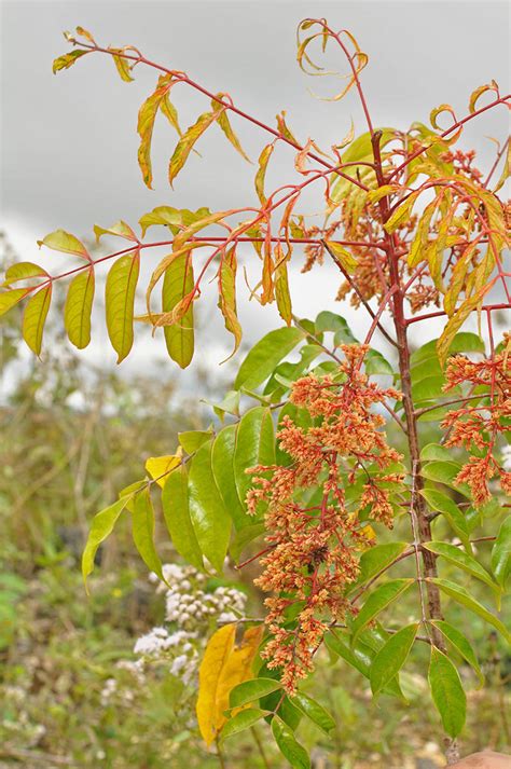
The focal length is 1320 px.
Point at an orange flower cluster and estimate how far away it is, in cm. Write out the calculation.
Location: (325, 523)
Edges: (286, 688), (357, 345)
Span in pixels = √((357 - 286)² + (688 - 345)²) = 350 px
True span ≈ 17.7 cm
Distance = focal length · true span / span in pixels = 1320 · 17.7 / 350 = 66.8 cm
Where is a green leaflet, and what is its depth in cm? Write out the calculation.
Location: (208, 509)
Edges: (198, 449), (218, 571)
Span in pixels = √((218 - 198)² + (571 - 449)²) = 124 px
True span ≈ 7.0 cm
Distance = focal length · true span / span in pixels = 1320 · 7.0 / 124 = 74.5 cm
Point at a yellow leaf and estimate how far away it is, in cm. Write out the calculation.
Location: (223, 675)
Edges: (202, 736), (235, 625)
Span in pixels = √((235 - 202)² + (736 - 625)²) = 116 px
True span ≈ 6.9 cm
Distance = focal length · true span / span in pixels = 1320 · 6.9 / 116 = 78.5 cm
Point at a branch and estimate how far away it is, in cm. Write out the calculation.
Location: (223, 105)
Edges: (72, 40), (366, 187)
Span in pixels = √((366 - 72)² + (187 - 40)²) = 329 px
True span ≈ 18.2 cm
Distance = focal length · true span / span in pixels = 1320 · 18.2 / 329 = 73.0 cm
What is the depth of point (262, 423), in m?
0.73
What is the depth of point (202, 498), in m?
0.75
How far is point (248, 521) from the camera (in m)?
0.73
